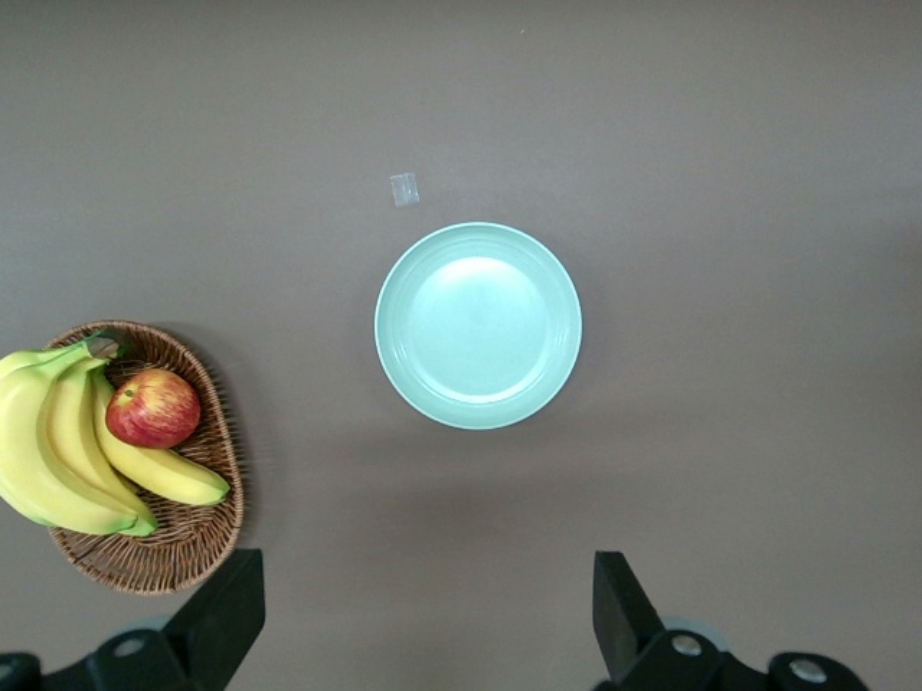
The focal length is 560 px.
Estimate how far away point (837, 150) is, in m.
0.528
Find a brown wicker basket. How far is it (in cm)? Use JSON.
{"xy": [193, 539], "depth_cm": 57.6}
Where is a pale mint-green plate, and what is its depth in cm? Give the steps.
Position in the image: (479, 317)
Edge pixels: (375, 325), (581, 325)
Size in pixels = 581 - 375 = 206 px
Physical size: about 19.7 cm
Depth = focal length * physical size / size in pixels = 560 * 19.7 / 206 = 53.6 cm
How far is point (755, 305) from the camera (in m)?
0.545
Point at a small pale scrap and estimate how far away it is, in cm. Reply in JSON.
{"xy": [405, 190], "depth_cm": 54.7}
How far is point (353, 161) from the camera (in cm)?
54.5
